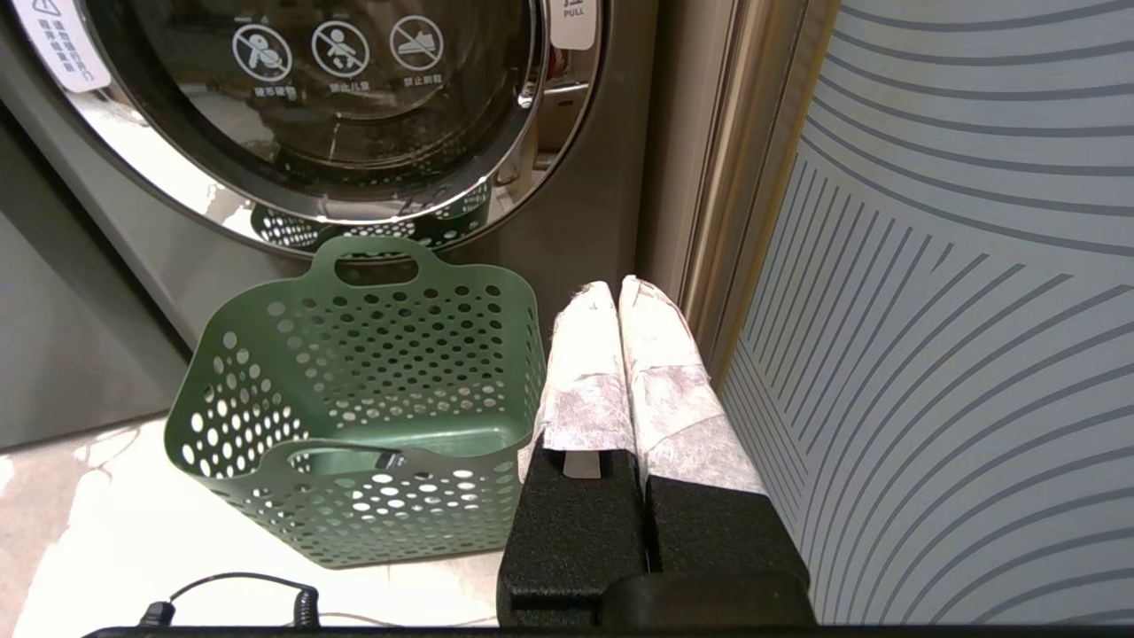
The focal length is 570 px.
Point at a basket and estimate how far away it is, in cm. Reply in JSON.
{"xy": [372, 354], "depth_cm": 78.8}
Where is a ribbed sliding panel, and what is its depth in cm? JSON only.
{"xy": [956, 311], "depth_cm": 24.4}
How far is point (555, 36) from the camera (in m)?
0.585
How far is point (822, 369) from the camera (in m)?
0.353
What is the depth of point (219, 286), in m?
0.731
